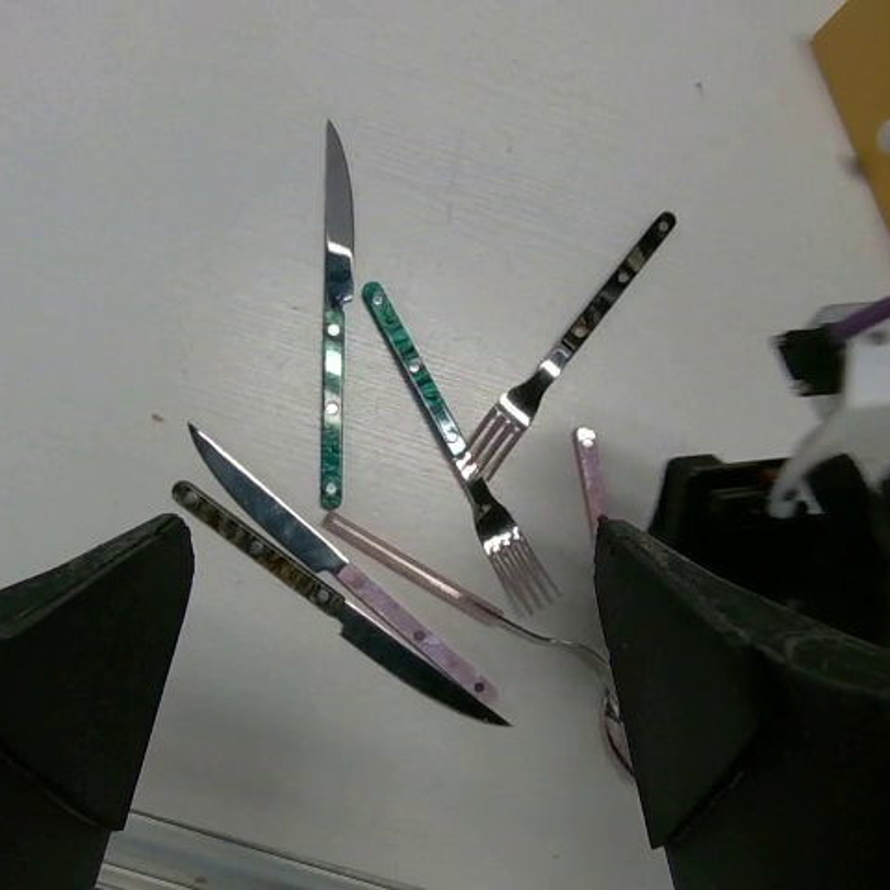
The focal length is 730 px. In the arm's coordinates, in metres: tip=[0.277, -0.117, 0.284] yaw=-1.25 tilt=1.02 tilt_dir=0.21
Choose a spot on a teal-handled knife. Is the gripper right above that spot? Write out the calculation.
Teal-handled knife: at (338, 184)
Going straight down, the gripper lands at: (328, 541)
Error right in the image ~ 0.002 m
Error up in the image ~ 0.214 m
Image right, in the arm's axes = (cos(yaw), sin(yaw)) = (cos(-1.25), sin(-1.25)) = (0.315, -0.949)
Image up, in the arm's axes = (-sin(yaw), cos(yaw)) = (0.949, 0.315)
Move = error right * image right + error up * image up = 0.002 * (0.315, -0.949) + 0.214 * (0.949, 0.315) = (0.204, 0.066) m
Target = tip + move = (0.277, -0.117) + (0.204, 0.066) = (0.481, -0.051) m
Distance to move = sqrt(0.204**2 + 0.066**2) = 0.214 m
Lined up (within 0.02 m)? 0.214 >= 0.02, so no
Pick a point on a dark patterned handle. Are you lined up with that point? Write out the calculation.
Dark patterned handle: at (625, 273)
Going straight down, the gripper lands at: (328, 541)
Error right in the image ~ 0.181 m
Error up in the image ~ 0.167 m
Image right, in the arm's axes = (cos(yaw), sin(yaw)) = (cos(-1.25), sin(-1.25)) = (0.315, -0.949)
Image up, in the arm's axes = (-sin(yaw), cos(yaw)) = (0.949, 0.315)
Move = error right * image right + error up * image up = 0.181 * (0.315, -0.949) + 0.167 * (0.949, 0.315) = (0.215, -0.119) m
Target = tip + move = (0.277, -0.117) + (0.215, -0.119) = (0.492, -0.236) m
Distance to move = sqrt(0.215**2 + (-0.119)**2) = 0.246 m
Lined up (within 0.02 m)? 0.246 >= 0.02, so no
